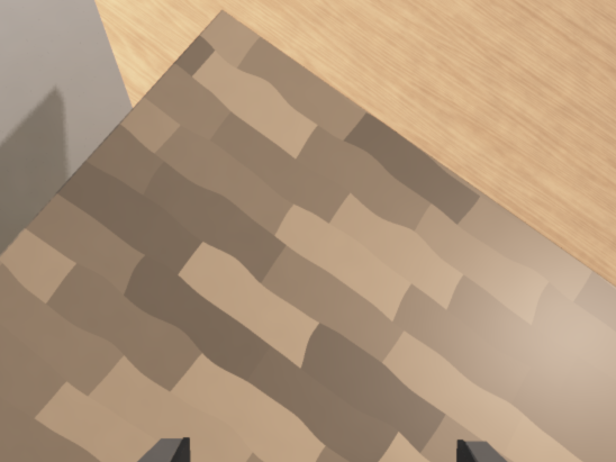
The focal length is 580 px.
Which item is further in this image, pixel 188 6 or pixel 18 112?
pixel 188 6

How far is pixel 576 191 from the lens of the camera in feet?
4.978

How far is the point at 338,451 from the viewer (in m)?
0.405

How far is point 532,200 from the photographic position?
1.494m

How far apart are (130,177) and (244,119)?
0.099 m

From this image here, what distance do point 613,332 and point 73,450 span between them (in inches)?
16.14

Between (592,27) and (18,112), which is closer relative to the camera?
(18,112)

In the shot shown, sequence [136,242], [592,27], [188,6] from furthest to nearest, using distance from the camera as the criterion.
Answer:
[592,27] → [188,6] → [136,242]

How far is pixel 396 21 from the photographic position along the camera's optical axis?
158.0 centimetres

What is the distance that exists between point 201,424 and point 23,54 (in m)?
0.439

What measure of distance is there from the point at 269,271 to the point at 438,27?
135.7cm

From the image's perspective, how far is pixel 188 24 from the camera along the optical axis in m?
1.498

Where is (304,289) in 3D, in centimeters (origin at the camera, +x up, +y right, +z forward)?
(-4.4, -0.3, 43.2)

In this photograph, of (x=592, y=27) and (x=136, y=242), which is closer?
(x=136, y=242)

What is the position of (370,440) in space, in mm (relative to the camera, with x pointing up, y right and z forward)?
(-150, 45, 410)

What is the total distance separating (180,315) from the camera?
0.415 meters

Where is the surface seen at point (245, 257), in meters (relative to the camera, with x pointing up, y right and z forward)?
(-0.020, -0.047, 0.432)

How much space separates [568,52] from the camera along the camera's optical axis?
1627 millimetres

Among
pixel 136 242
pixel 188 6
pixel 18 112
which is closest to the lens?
pixel 136 242

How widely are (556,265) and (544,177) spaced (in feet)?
3.761

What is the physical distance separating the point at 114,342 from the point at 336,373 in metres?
0.160

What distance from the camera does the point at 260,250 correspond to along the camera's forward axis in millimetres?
435

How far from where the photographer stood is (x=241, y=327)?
419 millimetres
